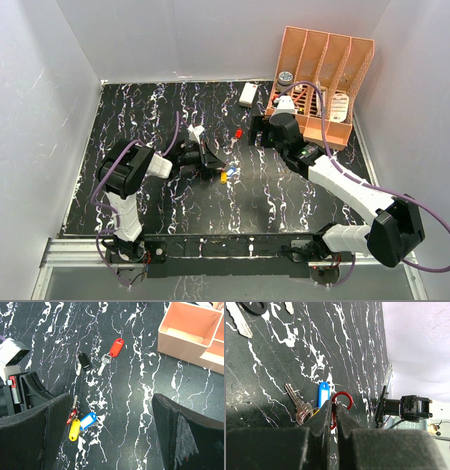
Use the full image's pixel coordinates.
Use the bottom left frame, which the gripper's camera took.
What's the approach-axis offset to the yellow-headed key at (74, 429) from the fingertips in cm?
5
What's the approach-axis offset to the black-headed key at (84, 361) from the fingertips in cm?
18
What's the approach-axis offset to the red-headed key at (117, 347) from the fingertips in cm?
20
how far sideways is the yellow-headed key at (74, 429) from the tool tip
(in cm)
left 9
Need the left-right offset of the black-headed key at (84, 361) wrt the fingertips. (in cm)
left 7
